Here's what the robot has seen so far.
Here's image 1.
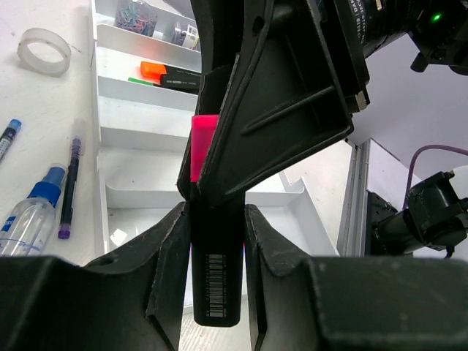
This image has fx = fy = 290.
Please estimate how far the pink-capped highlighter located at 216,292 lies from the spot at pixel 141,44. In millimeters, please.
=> 402 millimeters
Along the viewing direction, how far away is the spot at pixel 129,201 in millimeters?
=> 288 millimeters
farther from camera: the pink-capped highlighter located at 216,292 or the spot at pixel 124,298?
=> the pink-capped highlighter located at 216,292
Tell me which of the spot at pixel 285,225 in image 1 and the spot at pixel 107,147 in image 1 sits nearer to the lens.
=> the spot at pixel 107,147 in image 1
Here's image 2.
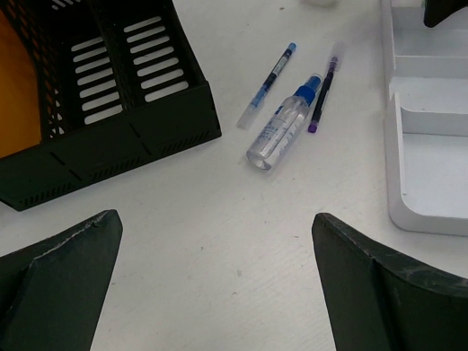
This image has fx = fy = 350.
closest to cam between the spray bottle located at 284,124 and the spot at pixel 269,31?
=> the spray bottle located at 284,124
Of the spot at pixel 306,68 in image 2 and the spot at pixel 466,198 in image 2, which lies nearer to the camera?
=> the spot at pixel 466,198 in image 2
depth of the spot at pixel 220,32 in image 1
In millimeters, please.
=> 155 millimeters
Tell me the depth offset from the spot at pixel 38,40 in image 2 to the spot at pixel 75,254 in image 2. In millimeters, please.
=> -311 millimeters
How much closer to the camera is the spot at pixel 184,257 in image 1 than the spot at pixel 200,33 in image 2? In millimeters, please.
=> 367 millimeters
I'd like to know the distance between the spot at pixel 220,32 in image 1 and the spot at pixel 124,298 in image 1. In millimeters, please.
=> 142 millimeters
